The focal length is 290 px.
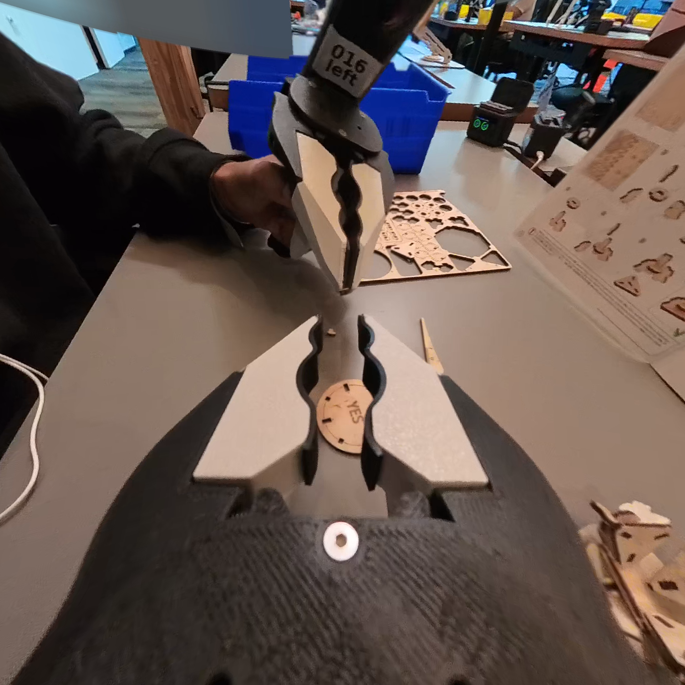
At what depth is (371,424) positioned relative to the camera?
0.077 m

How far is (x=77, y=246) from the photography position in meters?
0.299

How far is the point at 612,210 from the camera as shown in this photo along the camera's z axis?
25.4 centimetres

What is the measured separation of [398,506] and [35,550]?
194 mm

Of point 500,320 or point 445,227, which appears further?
point 445,227

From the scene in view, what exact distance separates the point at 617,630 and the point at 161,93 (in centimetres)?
211.7

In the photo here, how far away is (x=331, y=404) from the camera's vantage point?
0.646 ft

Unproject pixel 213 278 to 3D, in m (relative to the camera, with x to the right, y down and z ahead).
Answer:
(-0.122, -0.061, 0.274)

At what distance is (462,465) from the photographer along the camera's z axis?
0.067 metres

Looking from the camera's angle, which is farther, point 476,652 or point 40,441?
point 40,441

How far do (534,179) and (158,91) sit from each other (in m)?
1.844

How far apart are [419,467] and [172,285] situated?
0.904 ft

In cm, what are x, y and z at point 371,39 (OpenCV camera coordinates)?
(1.8, -18.3, 17.4)

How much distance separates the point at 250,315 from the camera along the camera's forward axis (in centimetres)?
24.6

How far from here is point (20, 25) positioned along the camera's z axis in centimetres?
257.1

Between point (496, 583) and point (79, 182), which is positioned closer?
point (496, 583)

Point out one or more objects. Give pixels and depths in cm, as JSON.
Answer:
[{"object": "wooden disc", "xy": [344, 415], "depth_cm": 19.3}]

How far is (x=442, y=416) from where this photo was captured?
79 millimetres
